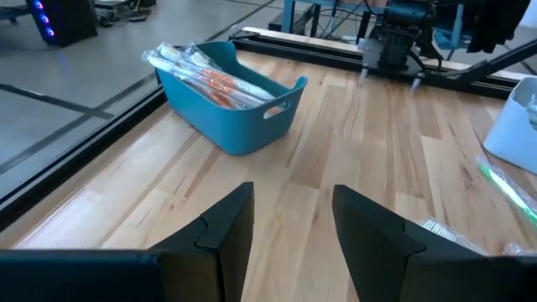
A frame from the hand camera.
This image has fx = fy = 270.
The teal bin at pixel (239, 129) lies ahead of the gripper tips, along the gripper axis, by 0.213 m.
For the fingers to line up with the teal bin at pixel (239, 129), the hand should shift 0.047 m to the left.
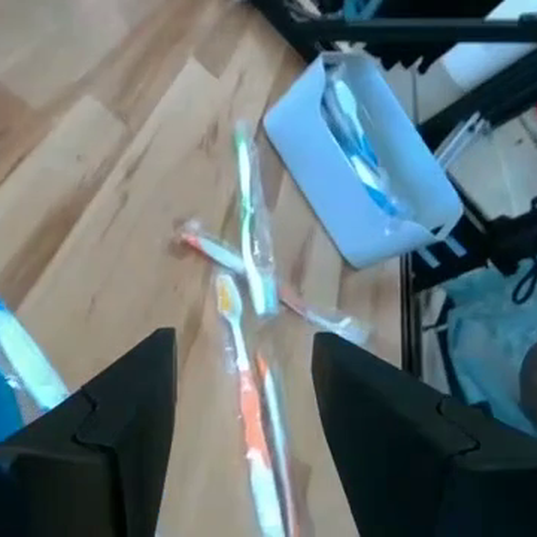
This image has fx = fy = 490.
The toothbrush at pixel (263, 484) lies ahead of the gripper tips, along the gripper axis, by 0.123 m.
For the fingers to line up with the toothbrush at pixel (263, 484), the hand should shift 0.027 m to the right.
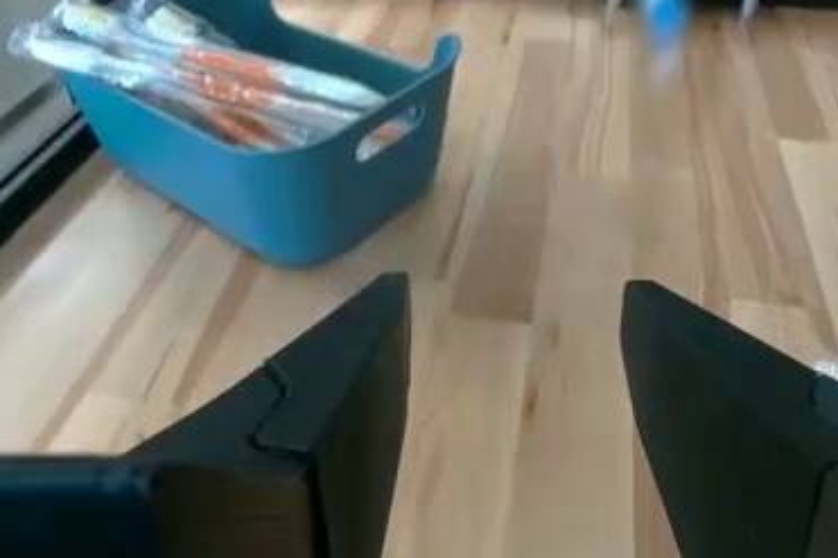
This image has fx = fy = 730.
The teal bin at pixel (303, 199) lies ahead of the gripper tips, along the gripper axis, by 0.207 m.
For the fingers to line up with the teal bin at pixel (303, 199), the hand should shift 0.078 m to the left.
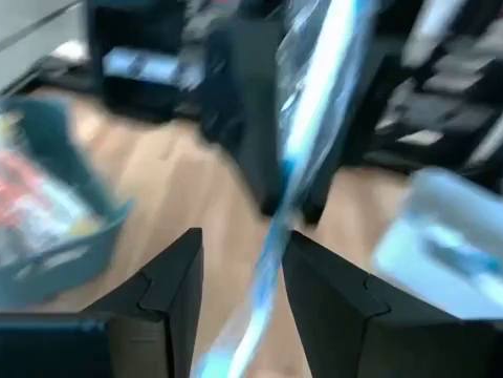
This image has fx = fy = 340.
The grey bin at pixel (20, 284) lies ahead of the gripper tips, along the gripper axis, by 0.113 m.
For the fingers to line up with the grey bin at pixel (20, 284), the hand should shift 0.152 m to the left.
